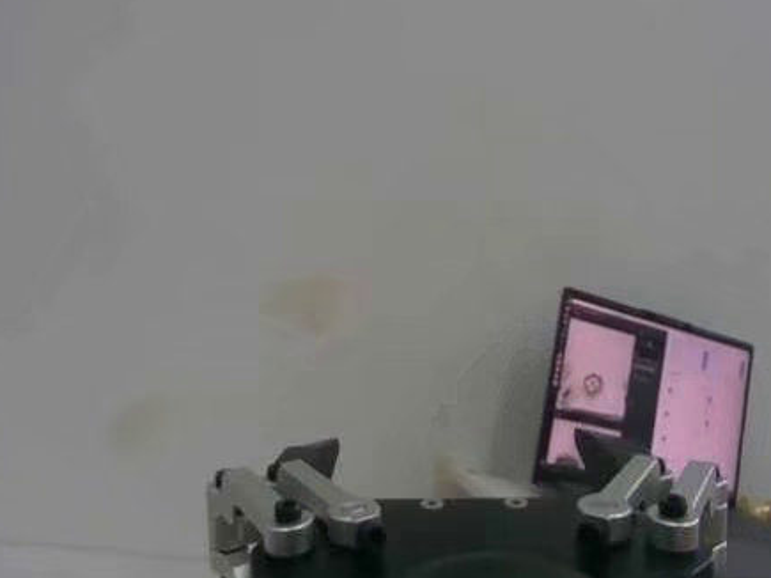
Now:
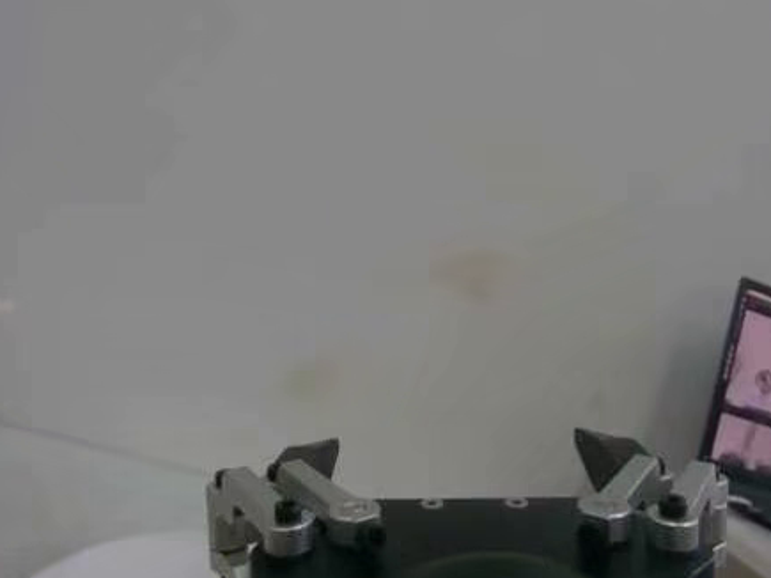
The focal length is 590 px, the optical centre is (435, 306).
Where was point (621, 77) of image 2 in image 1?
[441, 100]
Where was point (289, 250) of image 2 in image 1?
[99, 289]
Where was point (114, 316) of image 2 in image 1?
out of view
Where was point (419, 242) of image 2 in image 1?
[244, 271]
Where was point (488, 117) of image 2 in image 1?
[309, 143]
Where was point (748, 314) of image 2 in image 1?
[573, 322]
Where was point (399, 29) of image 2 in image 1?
[208, 54]
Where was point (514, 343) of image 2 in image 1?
[353, 367]
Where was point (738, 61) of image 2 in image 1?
[552, 83]
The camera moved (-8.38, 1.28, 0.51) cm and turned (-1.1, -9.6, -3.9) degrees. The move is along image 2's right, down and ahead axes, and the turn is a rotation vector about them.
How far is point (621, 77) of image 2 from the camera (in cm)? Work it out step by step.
In image 1: (441, 100)
Lens distortion: small
Without the rotation = (441, 100) rotated by (1.1, 9.6, 3.9) degrees = (556, 88)
Shift in x = 556 − 621 = -65 px
Pixels from centre = 556 − 435 = 121 px
Depth = (focal length × move right − pixels from centre × move ahead) / shift = (590 × (-8.38) − 121 × 0.51) / (-65) = (-4944.2 − 61.71) / (-65) = -5005.91 / (-65) = 77.0 cm
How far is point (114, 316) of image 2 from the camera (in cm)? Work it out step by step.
In image 1: out of view, so can't triangulate
Estimated depth ≈ 65.4 cm
